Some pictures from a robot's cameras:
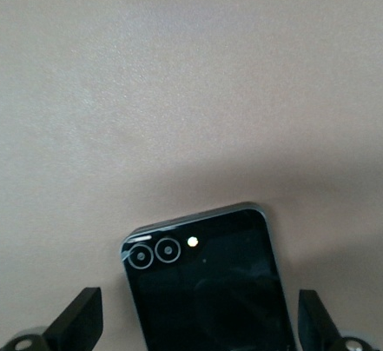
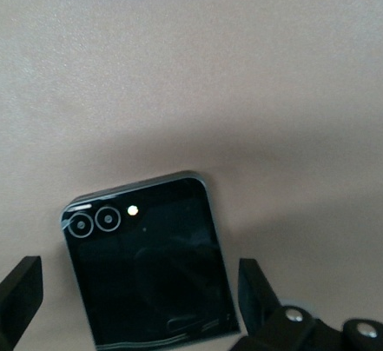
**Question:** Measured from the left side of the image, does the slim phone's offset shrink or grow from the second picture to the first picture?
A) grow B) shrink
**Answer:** A

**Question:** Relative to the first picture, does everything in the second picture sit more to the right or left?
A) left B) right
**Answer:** A

